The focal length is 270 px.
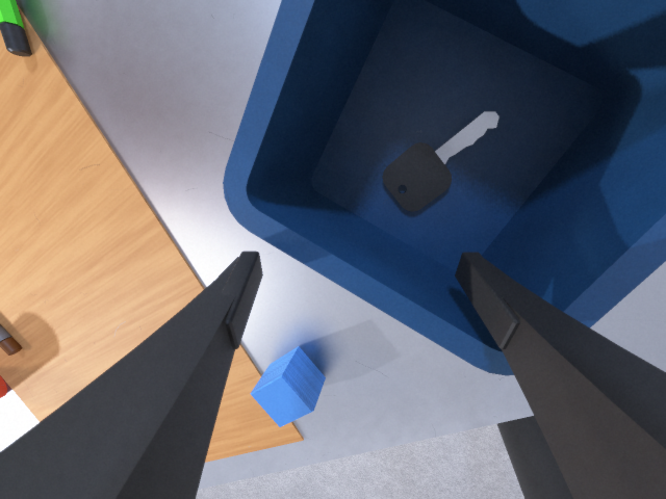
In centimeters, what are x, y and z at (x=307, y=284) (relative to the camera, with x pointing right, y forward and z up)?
(-1.5, 15.8, -2.1)

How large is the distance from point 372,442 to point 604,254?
0.581 feet

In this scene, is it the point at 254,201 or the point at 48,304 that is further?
the point at 48,304

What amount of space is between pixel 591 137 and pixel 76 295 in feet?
1.055

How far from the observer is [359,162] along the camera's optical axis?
12.9 cm

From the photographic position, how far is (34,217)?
0.194m

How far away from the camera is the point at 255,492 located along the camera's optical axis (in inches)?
63.32

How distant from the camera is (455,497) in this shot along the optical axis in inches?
49.47

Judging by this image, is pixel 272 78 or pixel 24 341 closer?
pixel 272 78

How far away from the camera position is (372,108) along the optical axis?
12.1 centimetres

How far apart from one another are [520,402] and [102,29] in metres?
0.303

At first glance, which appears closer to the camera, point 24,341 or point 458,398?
point 458,398

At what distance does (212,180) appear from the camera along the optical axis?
15.4cm

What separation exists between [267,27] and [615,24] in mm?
126

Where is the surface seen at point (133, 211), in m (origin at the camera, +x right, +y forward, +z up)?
(-0.127, 0.172, 0.024)

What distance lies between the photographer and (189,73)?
0.139 metres

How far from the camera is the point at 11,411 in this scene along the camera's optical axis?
0.946 ft
